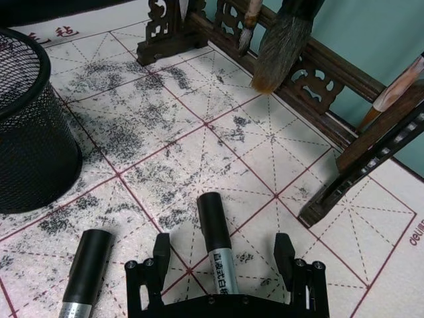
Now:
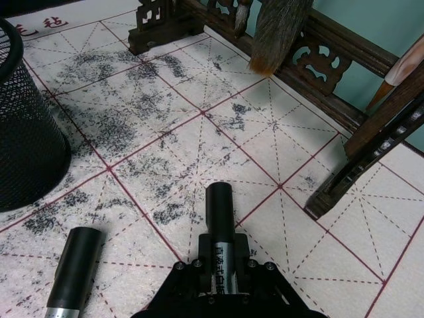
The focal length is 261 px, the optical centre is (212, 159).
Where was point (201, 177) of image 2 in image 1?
[204, 185]
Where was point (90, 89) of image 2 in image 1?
[100, 98]
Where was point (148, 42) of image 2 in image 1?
[155, 54]
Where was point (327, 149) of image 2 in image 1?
[321, 162]
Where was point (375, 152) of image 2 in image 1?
[363, 170]
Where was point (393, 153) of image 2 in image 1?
[382, 168]
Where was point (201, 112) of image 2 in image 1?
[204, 124]
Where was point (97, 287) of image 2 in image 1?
[107, 285]
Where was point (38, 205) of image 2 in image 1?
[52, 208]
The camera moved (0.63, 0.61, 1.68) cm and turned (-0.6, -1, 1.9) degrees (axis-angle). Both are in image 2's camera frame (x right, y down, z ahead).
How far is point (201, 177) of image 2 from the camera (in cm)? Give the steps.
Same point in image 1: (204, 185)
Lens distortion: small
Without the rotation = (204, 185) rotated by (0.6, 1, -1.9) degrees = (209, 182)
Disparity in x = 209 - 201 = 8 px, too small to triangulate
Depth by eye ≈ 21.7 cm
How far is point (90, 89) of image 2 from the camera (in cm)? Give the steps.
Same point in image 1: (100, 98)
Lens distortion: small
Without the rotation = (100, 98) rotated by (0.6, 1, -1.9) degrees = (103, 99)
Disparity in x = 103 - 90 = 13 px
Pixels from centre = 103 - 212 = -109 px
Depth = (focal length * move right - pixels from centre * move ahead) / disparity = (261 * 0.63 - (-109) * 1.68) / 13 = (164.43 - (-183.12)) / 13 = 347.55 / 13 = 26.7 cm
